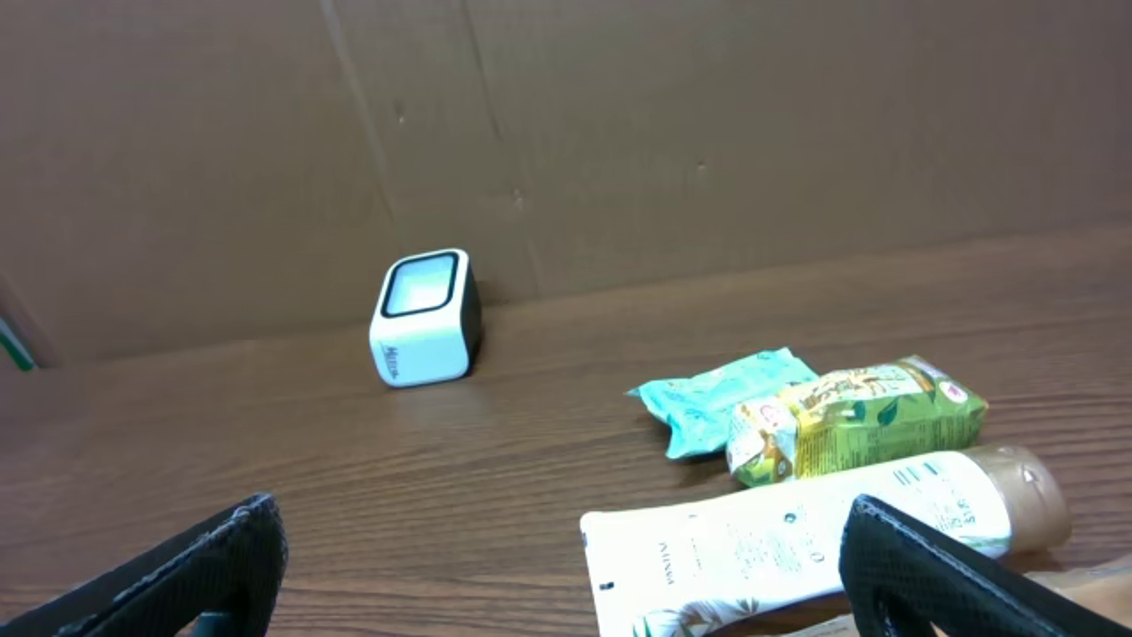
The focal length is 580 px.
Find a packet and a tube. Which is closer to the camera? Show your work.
Packet: pixel (887, 413), depth ~ 30.1 cm
Tube: pixel (704, 563), depth ~ 26.2 cm
Comparison: 26.2 < 30.1
Closer to the camera: tube
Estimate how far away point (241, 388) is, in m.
0.625
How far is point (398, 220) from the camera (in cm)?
65.7
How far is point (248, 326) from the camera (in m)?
0.769
